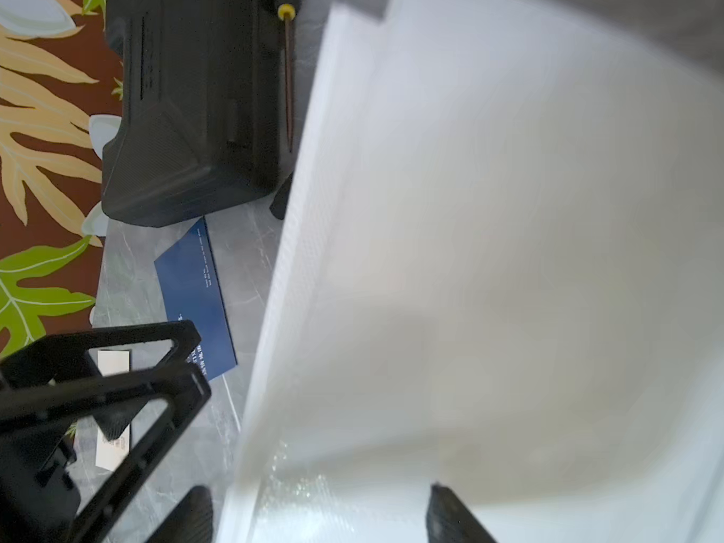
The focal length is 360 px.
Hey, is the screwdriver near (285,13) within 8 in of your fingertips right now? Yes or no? No
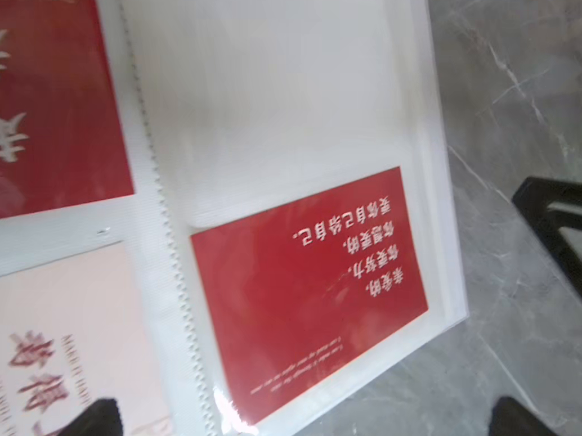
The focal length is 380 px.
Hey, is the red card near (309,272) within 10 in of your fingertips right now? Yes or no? Yes
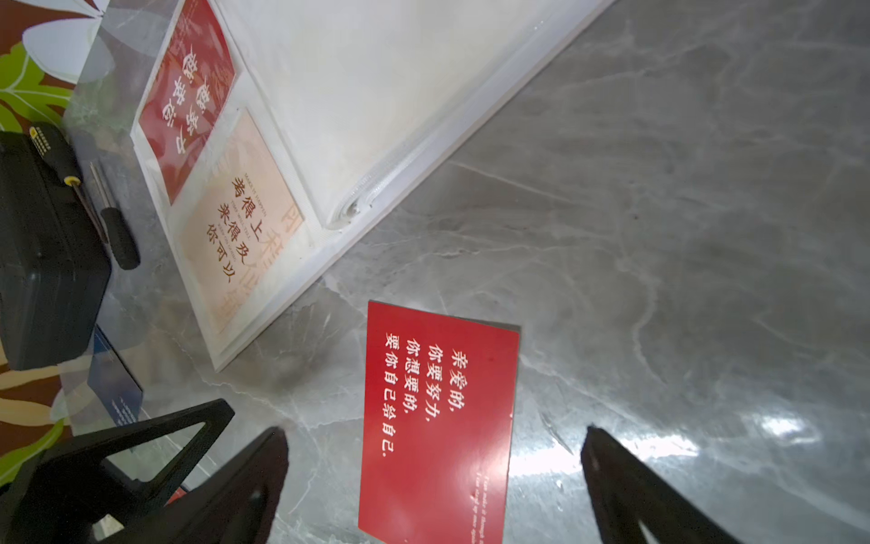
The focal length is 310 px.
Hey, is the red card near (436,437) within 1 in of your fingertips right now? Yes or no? No
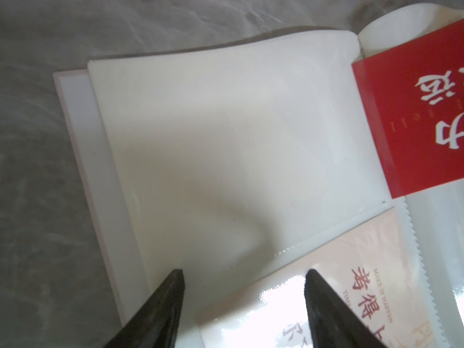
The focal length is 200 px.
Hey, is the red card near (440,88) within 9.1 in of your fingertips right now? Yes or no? Yes
